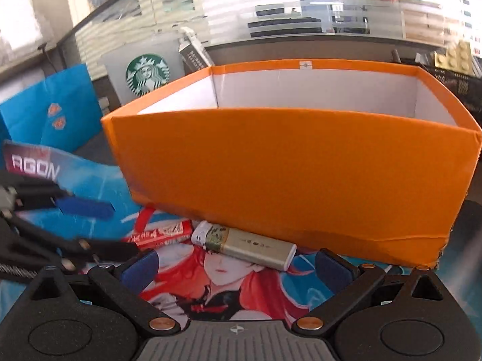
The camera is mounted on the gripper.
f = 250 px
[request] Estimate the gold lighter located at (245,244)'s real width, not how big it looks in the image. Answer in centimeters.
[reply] 2.2 cm
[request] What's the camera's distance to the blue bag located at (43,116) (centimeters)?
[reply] 41.2 cm
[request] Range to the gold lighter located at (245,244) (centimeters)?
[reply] 18.2 cm
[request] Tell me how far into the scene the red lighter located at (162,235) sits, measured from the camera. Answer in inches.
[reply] 8.0 in
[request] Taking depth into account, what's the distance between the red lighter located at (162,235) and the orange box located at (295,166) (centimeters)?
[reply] 12.6 cm
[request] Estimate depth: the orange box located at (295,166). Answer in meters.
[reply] 0.138 m
